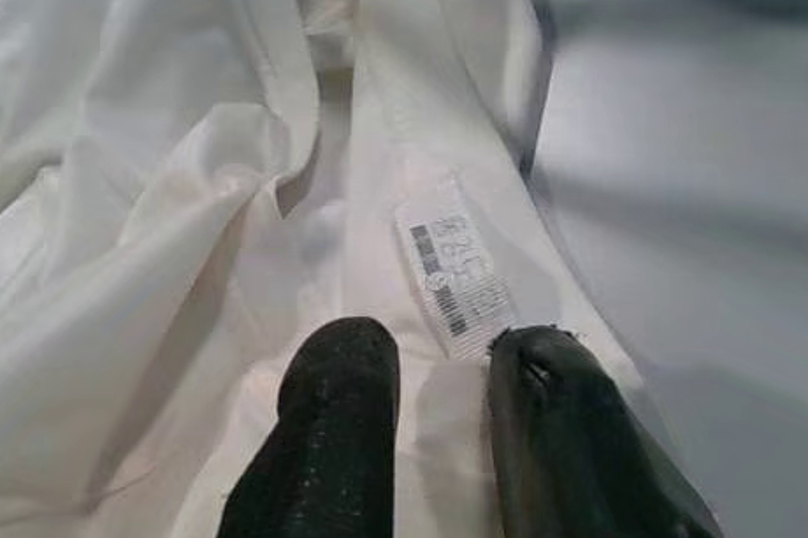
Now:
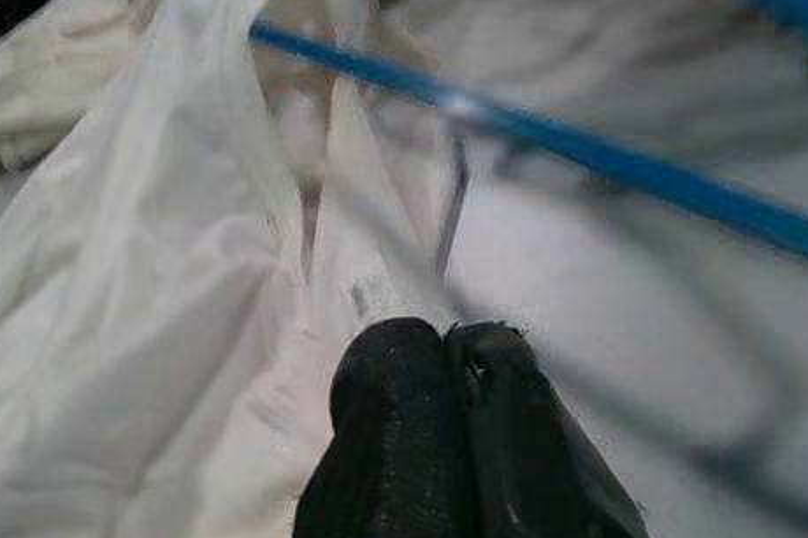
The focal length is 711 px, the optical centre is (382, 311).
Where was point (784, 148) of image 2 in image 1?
out of view
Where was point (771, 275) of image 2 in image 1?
out of view
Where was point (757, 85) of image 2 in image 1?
out of view
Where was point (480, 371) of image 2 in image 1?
on the gripper
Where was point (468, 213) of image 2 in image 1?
[563, 101]
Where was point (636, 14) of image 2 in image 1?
out of view
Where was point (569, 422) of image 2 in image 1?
on the gripper
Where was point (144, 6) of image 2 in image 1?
out of view
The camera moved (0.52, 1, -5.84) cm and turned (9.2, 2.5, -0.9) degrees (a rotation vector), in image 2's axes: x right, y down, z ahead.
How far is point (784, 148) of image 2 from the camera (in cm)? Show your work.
Same point in image 1: out of view, so can't triangulate
Depth ≈ 17.2 cm
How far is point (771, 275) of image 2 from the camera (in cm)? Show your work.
Same point in image 1: out of view, so can't triangulate
Depth ≈ 15.2 cm
